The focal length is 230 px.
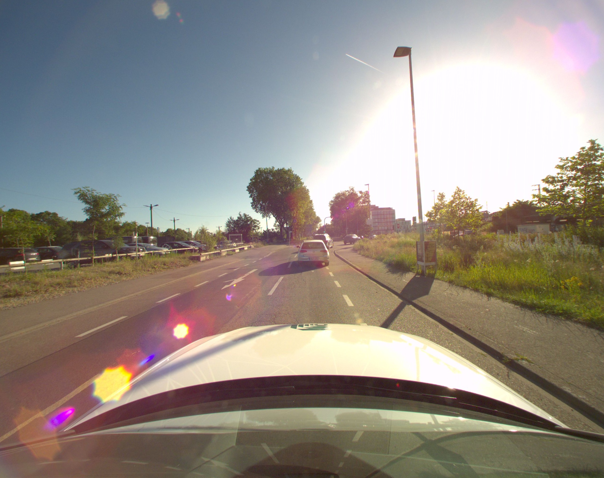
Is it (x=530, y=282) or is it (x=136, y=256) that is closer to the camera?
(x=530, y=282)

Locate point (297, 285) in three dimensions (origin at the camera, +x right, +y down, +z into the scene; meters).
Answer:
(-0.27, 1.53, 7.35)

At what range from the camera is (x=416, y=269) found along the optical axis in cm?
901

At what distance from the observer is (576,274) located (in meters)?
5.51

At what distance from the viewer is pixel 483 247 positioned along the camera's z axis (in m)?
11.4

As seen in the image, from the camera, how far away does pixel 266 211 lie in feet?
247

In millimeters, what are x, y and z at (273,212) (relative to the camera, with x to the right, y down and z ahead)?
(-10278, -7688, 70801)

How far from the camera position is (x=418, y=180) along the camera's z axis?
8.64 m

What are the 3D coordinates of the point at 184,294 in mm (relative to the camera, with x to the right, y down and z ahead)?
(-3676, 1701, 6845)

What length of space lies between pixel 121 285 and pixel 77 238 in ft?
91.7

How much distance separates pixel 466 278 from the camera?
6573 millimetres

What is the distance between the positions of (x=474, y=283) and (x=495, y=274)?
0.85 meters

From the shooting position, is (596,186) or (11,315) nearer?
(11,315)

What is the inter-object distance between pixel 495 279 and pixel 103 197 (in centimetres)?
1673

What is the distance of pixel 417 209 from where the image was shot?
8518 millimetres

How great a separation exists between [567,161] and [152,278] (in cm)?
2152

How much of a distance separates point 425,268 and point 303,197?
58674mm

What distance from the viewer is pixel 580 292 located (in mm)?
4765

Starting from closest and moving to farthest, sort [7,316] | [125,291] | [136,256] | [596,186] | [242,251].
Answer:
[7,316] < [125,291] < [596,186] < [136,256] < [242,251]

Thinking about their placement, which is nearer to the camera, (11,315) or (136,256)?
(11,315)

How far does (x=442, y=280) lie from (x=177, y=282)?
31.8 ft

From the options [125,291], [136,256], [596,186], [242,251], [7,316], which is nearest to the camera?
[7,316]

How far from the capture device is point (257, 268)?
12.2 m
